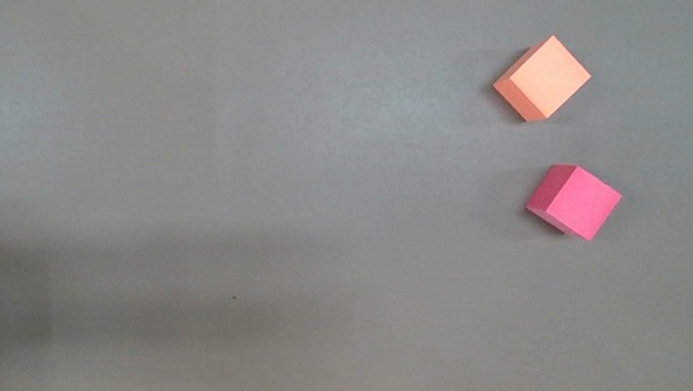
Give me the width of the pink block at x=569, y=200, please. Use cm.
7.9 cm
How far off is the orange block at x=546, y=77 from the pink block at x=569, y=200 (cm)?
13.3 cm
